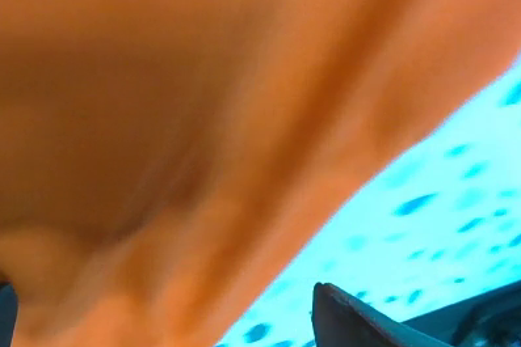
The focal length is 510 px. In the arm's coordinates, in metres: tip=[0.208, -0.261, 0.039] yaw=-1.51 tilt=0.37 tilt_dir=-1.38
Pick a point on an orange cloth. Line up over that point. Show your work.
Orange cloth: pixel (104, 97)
Going straight down, the gripper lands at: (142, 247)
Gap right in the image ≈ -0.007 m
Gap up in the image ≈ 0.056 m
Image right, in the arm's axes = (cos(yaw), sin(yaw)) = (cos(-1.51), sin(-1.51)) = (0.061, -0.998)
Image up, in the arm's axes = (-sin(yaw), cos(yaw)) = (0.998, 0.061)
Move = gap right × image right + gap up × image up = -0.007 × (0.061, -0.998) + 0.056 × (0.998, 0.061) = (0.055, 0.010) m
Target = tip + move = (0.208, -0.261) + (0.055, 0.010) = (0.263, -0.251) m
Distance to move = √(0.055² + 0.010²) = 0.056 m
Already lined up (within 0.02 m)? 0.056 ≥ 0.02, so no
